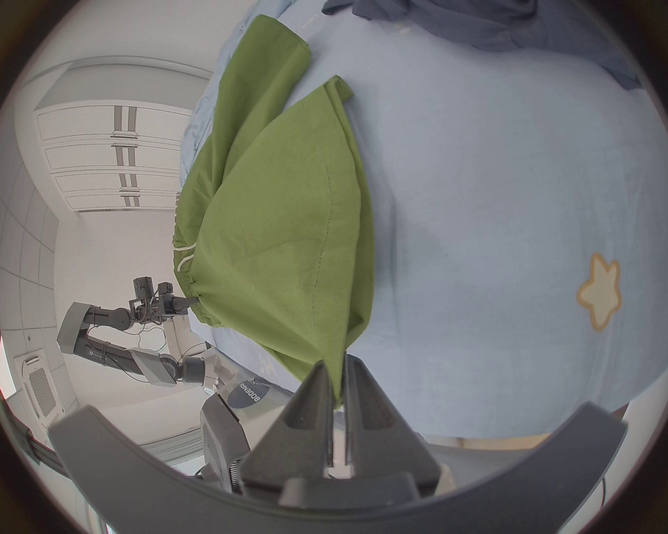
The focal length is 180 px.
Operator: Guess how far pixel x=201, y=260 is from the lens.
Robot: approx. 271 millimetres
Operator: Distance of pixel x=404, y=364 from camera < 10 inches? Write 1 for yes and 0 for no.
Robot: 1
